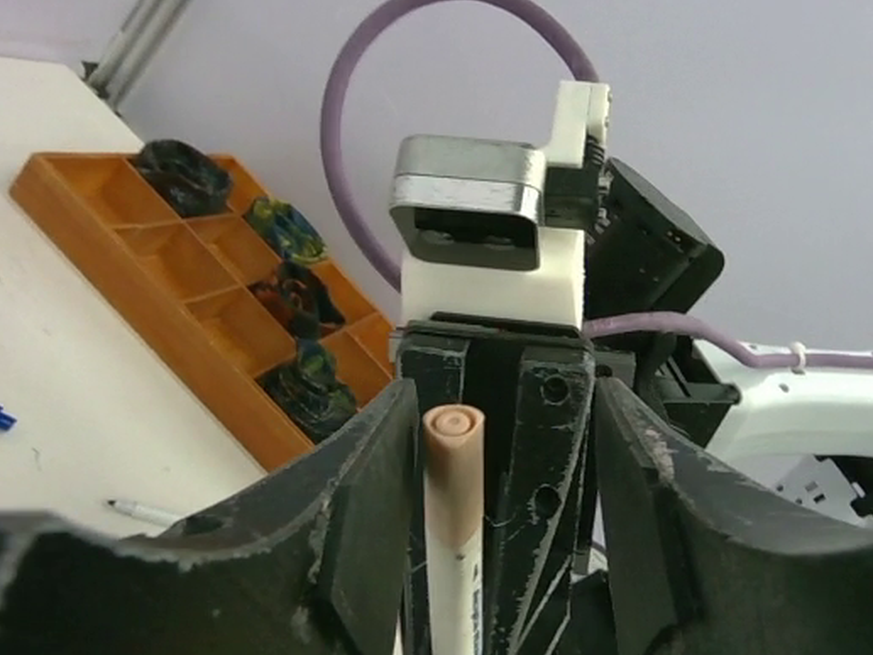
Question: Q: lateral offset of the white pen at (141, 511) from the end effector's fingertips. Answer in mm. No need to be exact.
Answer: 247 to the left

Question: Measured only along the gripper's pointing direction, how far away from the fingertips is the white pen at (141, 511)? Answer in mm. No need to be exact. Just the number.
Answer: 93

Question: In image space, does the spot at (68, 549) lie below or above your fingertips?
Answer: below

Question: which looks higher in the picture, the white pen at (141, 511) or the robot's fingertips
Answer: the robot's fingertips

